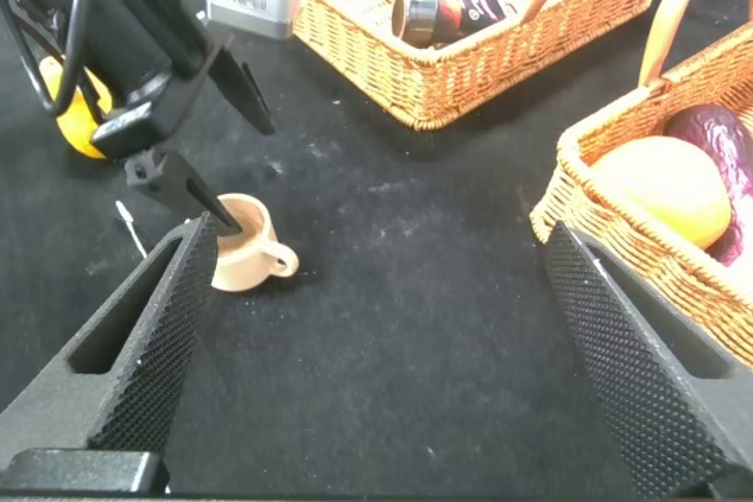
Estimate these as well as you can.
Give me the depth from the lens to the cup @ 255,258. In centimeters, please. 27.8cm
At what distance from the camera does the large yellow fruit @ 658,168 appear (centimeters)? 23.3cm
